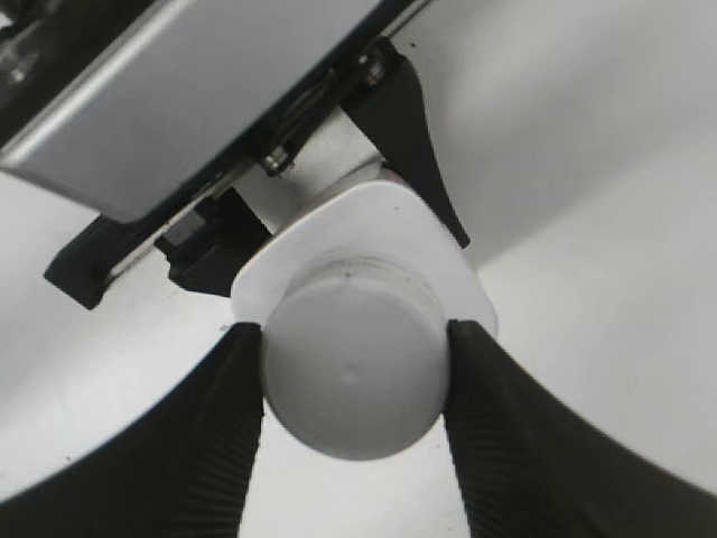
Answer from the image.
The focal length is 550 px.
How wide does the round white cap measure? Use centimetres.
=> It's about 3.6 cm across.
